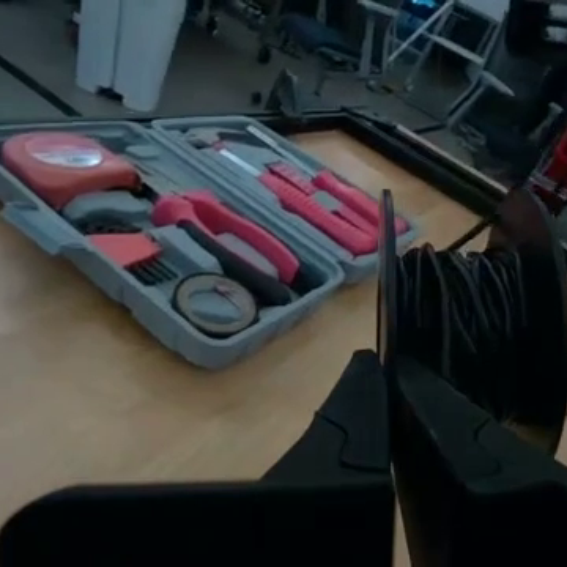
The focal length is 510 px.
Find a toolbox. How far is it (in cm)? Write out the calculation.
Pixel: (163, 227)
Opposite edges: (2, 126), (299, 318)
Apparent span = sqrt((299 - 2)^2 + (318 - 126)^2) = 354 px
True span: about 21.0 cm
Depth = focal length * true span / apparent span = 510 * 21.0 / 354 = 30.3 cm
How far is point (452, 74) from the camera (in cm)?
475.2
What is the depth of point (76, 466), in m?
0.184
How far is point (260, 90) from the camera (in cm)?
326.7
